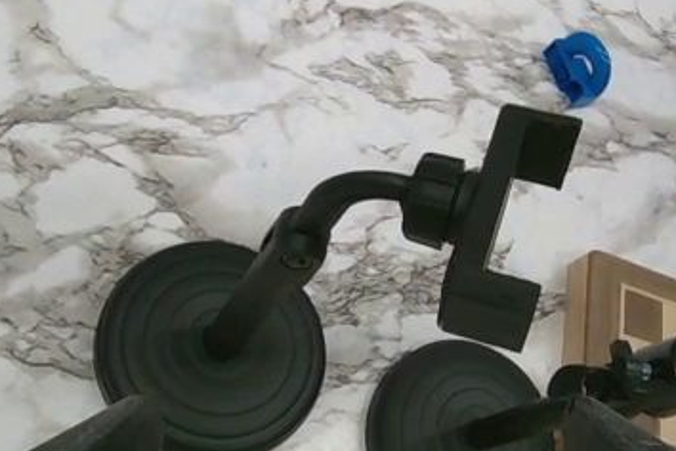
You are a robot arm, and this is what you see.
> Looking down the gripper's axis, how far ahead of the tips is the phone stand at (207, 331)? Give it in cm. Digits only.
14.2
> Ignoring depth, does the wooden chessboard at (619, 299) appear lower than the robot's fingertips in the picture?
no
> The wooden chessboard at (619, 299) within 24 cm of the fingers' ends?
no
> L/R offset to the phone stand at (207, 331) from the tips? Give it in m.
0.081 to the left
